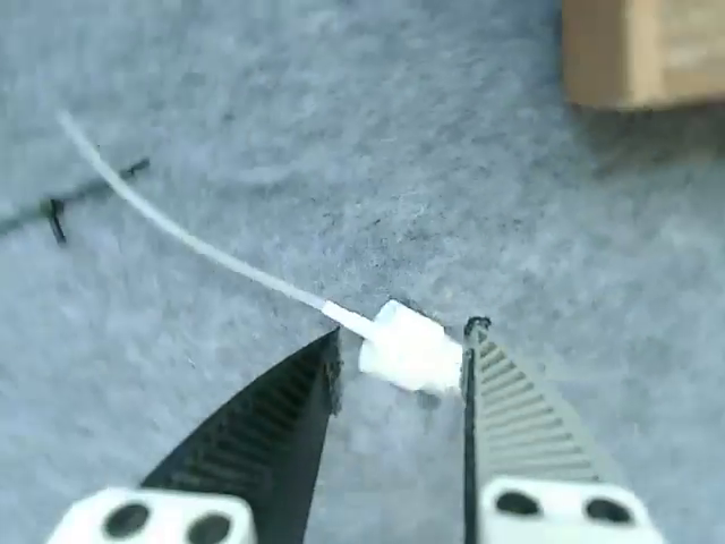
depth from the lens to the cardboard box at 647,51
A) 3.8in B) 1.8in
A) 3.8in
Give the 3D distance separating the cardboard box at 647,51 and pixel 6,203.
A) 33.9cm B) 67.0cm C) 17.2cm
C) 17.2cm
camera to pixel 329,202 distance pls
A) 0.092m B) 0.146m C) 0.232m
B) 0.146m
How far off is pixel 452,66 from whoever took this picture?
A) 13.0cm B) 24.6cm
A) 13.0cm
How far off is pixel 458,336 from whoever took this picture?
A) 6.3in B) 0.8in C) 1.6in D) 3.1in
A) 6.3in
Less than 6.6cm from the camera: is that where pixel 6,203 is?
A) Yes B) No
B) No
